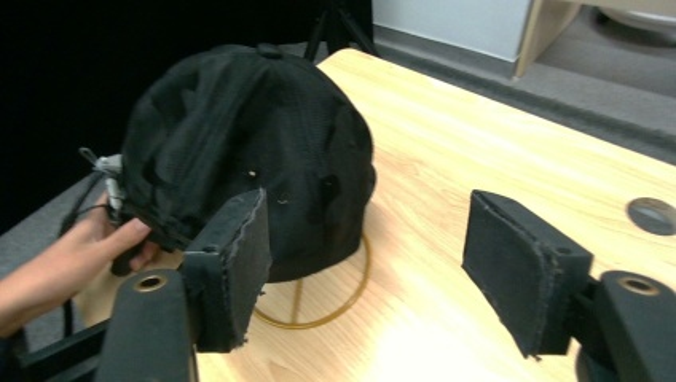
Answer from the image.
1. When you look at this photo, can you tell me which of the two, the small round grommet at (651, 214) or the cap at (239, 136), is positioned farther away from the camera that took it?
The small round grommet.
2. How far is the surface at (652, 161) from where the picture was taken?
Around 0.411 m.
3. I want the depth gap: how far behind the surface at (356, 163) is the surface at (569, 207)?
Around 0.155 m.
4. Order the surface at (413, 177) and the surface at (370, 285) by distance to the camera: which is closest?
The surface at (370, 285).
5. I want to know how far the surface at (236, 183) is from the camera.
Around 0.206 m.
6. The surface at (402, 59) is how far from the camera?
Around 1.744 m.
